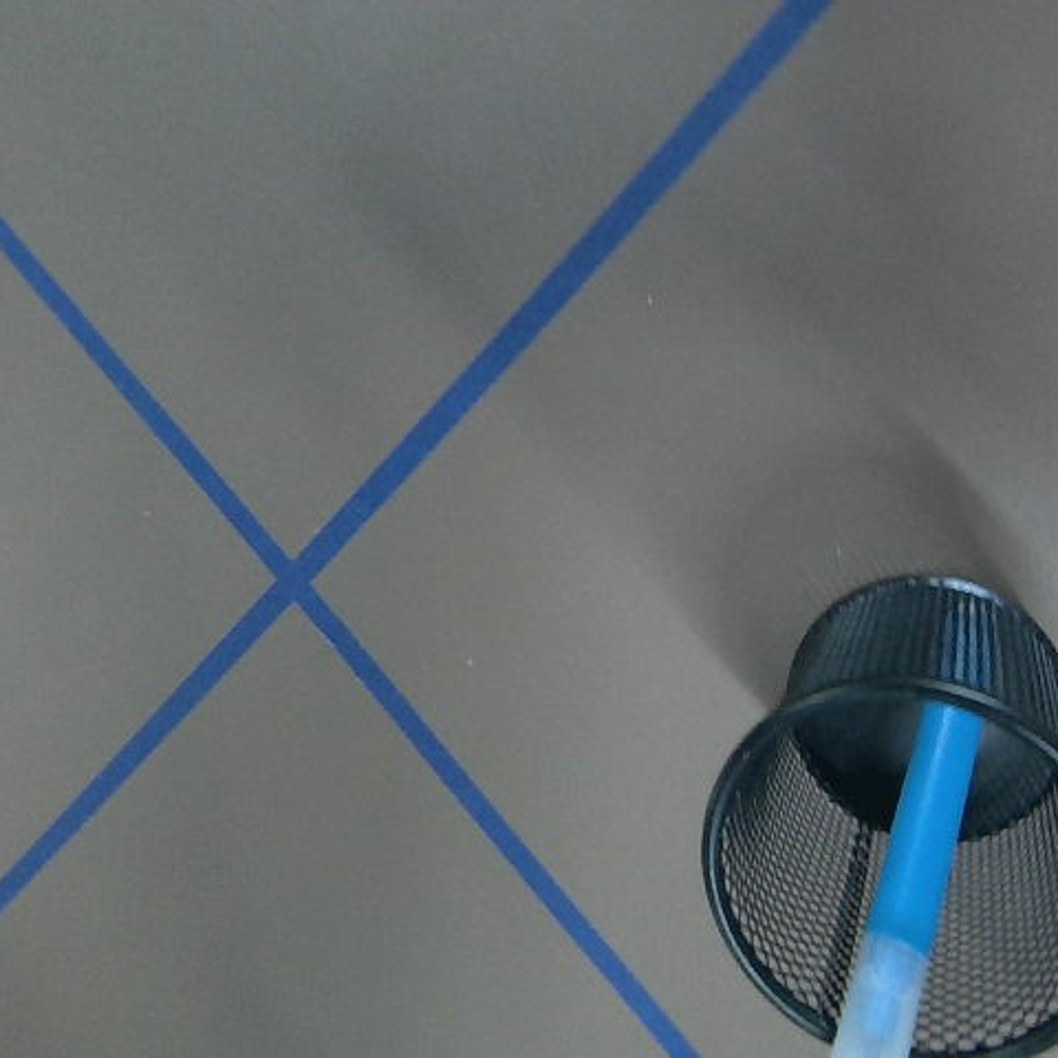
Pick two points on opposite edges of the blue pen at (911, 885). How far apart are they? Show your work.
True size ~ 1.5 cm
Opposite edges: (879, 878), (945, 894)
Size in the image = sqrt((945 - 879)**2 + (894 - 878)**2) = 68 px
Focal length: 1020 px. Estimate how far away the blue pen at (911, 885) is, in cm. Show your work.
Depth = focal length * true size / size in the image = 1020 * 1.5 / 68 = 22.5 cm
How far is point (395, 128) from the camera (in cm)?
32.6
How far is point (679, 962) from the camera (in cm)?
35.4
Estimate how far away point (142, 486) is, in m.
0.387
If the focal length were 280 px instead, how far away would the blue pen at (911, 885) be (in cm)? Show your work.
Depth = focal length * true size / size in the image = 280 * 1.5 / 68 = 6.2 cm
